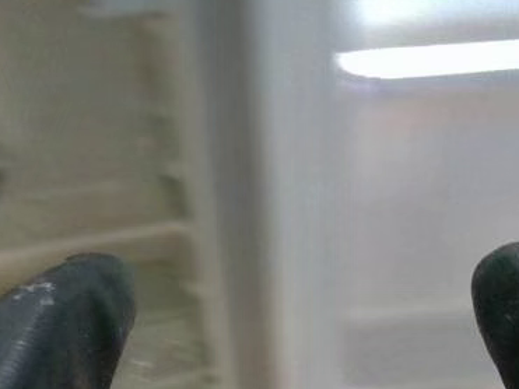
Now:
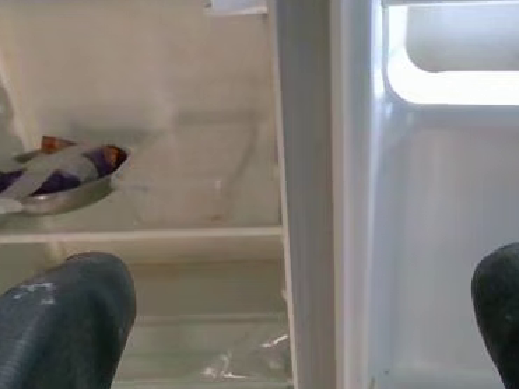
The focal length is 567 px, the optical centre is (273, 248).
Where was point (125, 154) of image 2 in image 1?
out of view
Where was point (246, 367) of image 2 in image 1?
[157, 366]
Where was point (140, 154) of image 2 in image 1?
[10, 168]
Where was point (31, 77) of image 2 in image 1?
out of view
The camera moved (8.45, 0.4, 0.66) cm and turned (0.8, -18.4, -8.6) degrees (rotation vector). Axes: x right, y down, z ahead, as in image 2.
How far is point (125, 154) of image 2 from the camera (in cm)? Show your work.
Match in image 1: out of view, so can't triangulate
Depth by eye: about 63.0 cm
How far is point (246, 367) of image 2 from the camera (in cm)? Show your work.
Match in image 1: (157, 366)
Lens distortion: small
Corrected for the turn = (157, 366) rotated by (-0.8, 18.4, 8.6) degrees = (324, 367)
Disparity in x = 324 - 246 = 78 px
Pixels from centre = 324 - 273 = 51 px
Depth = (focal length * move right - pixels from centre * move ahead) / disparity = (567 * 8.45 - 51 * 0.66) / 78 = (4791.15 - 33.66) / 78 = 4757.49 / 78 = 61.0 cm
